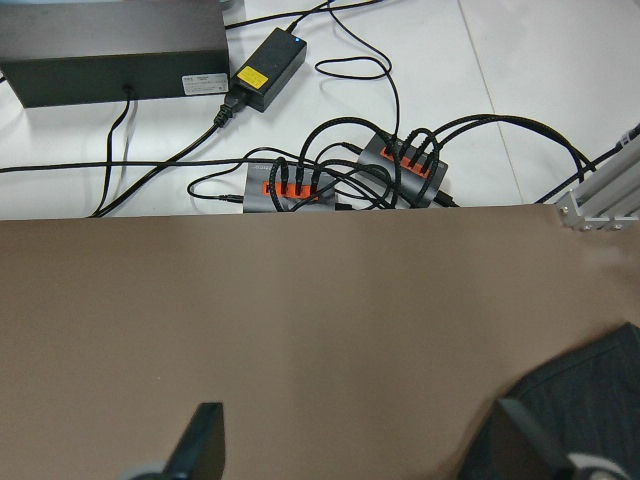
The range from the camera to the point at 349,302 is 0.378m.
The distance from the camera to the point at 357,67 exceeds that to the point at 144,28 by 0.119m.
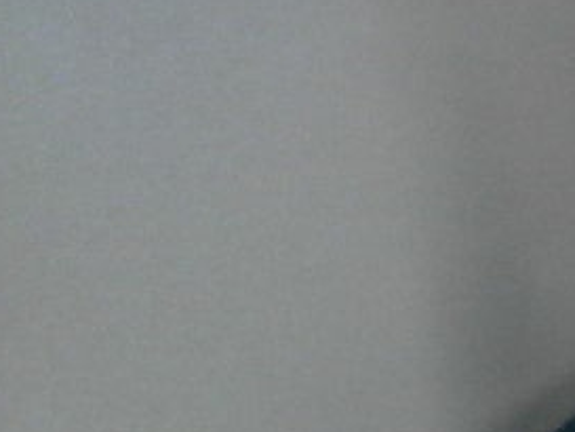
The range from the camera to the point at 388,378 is 0.164m.
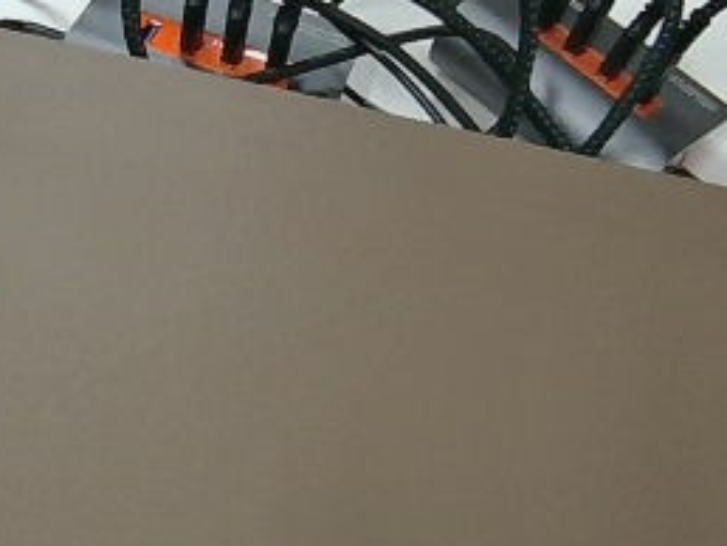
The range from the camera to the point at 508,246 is 0.361m.
